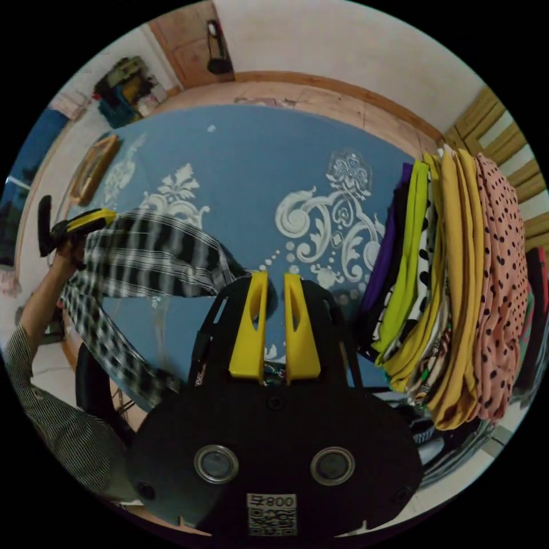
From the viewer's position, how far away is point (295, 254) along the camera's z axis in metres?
0.364

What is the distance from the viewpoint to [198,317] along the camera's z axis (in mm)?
374

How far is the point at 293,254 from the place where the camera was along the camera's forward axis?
36.4cm

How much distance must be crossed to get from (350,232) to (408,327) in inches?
10.10

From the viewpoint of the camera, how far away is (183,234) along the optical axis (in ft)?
1.257

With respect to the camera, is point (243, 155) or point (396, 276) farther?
point (243, 155)

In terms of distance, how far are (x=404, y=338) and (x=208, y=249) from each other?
44.2cm

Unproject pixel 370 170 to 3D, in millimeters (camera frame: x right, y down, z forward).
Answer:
(280, -322, 358)

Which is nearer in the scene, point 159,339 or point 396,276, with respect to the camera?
point 396,276

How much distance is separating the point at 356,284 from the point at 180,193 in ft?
1.815

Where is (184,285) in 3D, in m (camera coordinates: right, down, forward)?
(-0.241, 0.014, 0.378)

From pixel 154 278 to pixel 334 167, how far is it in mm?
598

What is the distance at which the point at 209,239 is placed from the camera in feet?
1.241

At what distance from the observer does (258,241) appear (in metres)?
0.370

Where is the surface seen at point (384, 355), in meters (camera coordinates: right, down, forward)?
(0.179, 0.127, 0.212)

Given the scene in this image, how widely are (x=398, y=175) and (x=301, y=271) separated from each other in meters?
0.456

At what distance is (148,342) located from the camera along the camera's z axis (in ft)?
1.243

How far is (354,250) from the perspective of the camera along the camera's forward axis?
1.170 feet

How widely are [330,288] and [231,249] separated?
0.829 ft

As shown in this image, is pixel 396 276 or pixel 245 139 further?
pixel 245 139

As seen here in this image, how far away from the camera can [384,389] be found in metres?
0.319
